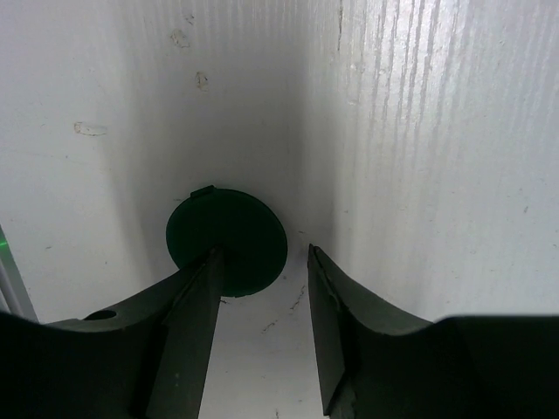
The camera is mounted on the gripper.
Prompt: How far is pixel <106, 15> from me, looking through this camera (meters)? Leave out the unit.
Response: 0.117

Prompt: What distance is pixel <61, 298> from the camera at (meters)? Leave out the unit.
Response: 0.175

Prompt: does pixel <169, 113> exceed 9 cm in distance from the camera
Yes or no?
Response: yes

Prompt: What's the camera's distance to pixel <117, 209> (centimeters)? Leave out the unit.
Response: 15.0

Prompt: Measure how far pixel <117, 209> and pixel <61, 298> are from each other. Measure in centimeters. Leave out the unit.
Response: 6.7

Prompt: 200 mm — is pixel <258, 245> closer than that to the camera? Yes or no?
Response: yes

